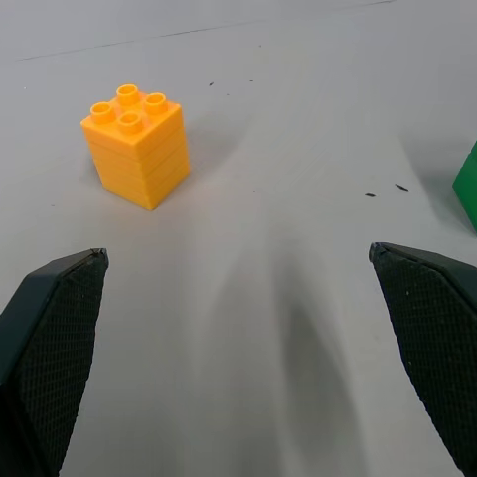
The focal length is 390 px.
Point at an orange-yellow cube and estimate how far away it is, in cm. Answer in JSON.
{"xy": [133, 131], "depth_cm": 15.0}
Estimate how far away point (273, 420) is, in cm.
11.6
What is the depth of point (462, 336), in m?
0.07
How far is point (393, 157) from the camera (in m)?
0.18
